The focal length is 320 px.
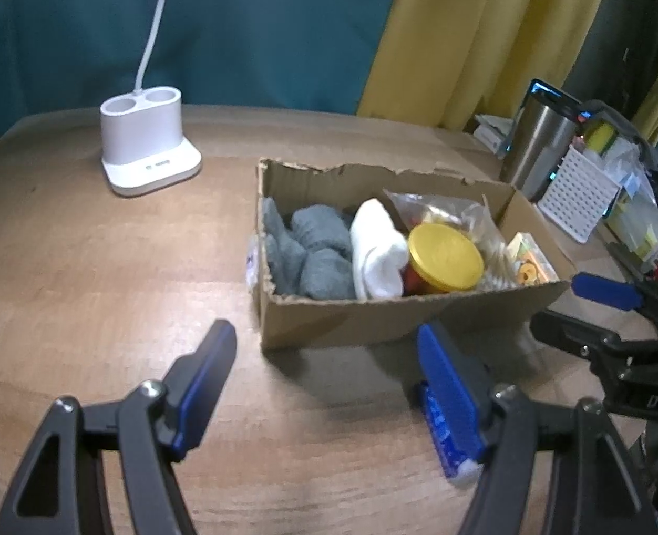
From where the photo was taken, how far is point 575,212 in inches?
14.49

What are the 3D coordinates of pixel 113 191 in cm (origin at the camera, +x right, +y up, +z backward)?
(-21.7, 7.3, -26.5)

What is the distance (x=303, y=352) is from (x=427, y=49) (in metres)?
0.477

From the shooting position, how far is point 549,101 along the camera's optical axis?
0.324m

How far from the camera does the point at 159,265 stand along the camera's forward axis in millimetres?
227

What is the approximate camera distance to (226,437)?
16.0 centimetres

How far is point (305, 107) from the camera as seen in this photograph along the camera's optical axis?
0.479 meters

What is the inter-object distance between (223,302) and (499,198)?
0.918 ft

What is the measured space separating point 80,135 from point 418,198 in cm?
43.5

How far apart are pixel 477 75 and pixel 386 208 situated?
44.3 centimetres

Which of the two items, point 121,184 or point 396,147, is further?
point 396,147

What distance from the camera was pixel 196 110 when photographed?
1.366ft

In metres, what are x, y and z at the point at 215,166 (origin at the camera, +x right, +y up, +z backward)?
(-0.124, 0.109, -0.326)

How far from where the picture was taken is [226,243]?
0.257 metres

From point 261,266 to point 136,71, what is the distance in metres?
0.421

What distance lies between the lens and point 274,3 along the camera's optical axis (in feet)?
1.059

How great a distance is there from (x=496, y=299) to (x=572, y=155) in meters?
0.327

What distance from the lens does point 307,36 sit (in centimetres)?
37.5

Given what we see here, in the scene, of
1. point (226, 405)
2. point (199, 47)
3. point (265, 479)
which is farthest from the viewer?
point (199, 47)

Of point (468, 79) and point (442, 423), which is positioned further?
point (468, 79)

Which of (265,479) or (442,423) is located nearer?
(265,479)

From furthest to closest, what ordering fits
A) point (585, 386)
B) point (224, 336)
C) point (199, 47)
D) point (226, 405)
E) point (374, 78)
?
1. point (374, 78)
2. point (199, 47)
3. point (585, 386)
4. point (226, 405)
5. point (224, 336)

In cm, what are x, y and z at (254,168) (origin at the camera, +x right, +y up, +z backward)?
(-8.3, 10.9, -33.8)
